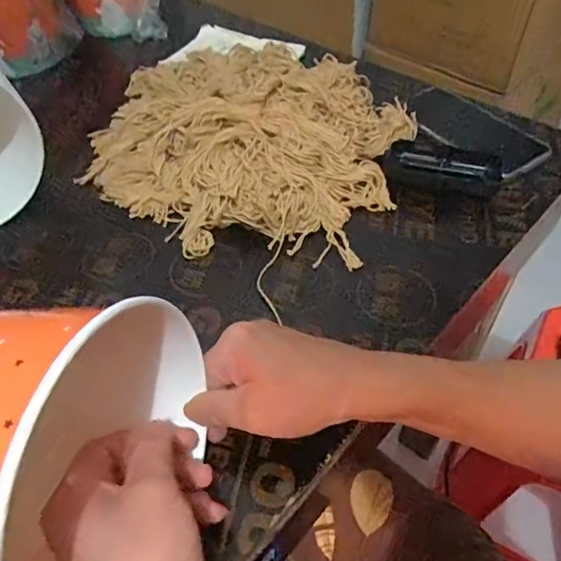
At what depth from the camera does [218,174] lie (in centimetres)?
44.4

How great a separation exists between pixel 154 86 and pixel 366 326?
39.6cm

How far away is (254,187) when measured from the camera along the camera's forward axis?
43.2 cm

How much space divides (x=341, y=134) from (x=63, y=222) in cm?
28.4

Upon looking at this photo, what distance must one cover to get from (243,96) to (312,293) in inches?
8.43

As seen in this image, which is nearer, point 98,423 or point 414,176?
point 98,423

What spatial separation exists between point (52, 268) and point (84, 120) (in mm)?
353

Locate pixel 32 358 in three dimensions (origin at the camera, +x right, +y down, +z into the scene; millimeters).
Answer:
(-97, 30, 190)

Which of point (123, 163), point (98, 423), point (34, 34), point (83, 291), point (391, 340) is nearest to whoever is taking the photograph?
point (98, 423)

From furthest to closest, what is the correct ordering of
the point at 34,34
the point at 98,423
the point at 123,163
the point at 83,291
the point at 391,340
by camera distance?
the point at 34,34
the point at 123,163
the point at 83,291
the point at 391,340
the point at 98,423

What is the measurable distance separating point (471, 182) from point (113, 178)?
355 mm

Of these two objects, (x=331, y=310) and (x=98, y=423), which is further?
(x=331, y=310)

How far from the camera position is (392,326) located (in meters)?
0.383

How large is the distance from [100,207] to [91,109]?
296 millimetres

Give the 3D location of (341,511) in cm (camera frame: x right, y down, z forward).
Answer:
(6.6, 25.0, 52.8)

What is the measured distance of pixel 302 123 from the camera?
48.3 centimetres

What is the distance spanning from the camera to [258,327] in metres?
0.293

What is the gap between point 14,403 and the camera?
17.4 cm

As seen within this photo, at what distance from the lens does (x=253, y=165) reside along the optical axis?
440 millimetres

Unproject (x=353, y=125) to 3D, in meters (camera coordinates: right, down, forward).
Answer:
(0.076, -0.159, 0.502)

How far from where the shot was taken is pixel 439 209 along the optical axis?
0.466m

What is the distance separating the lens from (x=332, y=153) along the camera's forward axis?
481 mm

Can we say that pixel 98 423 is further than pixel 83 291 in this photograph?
No
